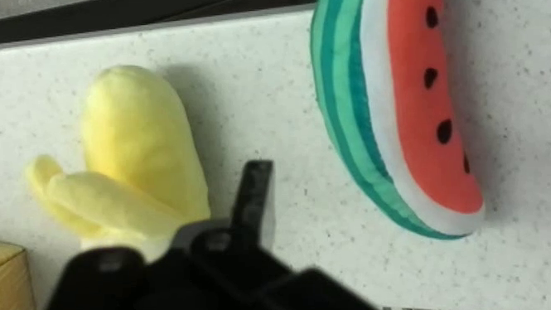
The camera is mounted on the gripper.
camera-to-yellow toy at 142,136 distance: 27.3cm
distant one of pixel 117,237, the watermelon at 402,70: Pixel 117,237
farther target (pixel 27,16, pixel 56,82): Pixel 27,16
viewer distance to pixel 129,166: 27.4cm
